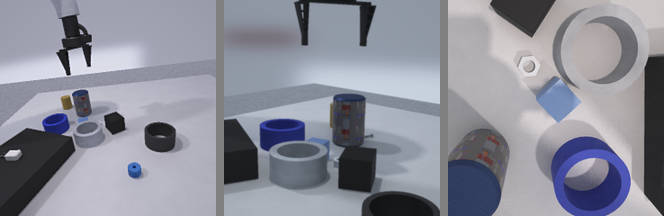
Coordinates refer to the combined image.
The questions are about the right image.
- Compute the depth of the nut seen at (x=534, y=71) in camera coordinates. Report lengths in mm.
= 297
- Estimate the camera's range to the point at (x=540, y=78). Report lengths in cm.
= 31.3
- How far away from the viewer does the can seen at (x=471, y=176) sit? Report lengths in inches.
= 8.5
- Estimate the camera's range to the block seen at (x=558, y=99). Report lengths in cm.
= 28.2
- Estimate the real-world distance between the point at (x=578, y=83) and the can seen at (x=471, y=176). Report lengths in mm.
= 155
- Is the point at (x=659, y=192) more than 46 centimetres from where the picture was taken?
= No
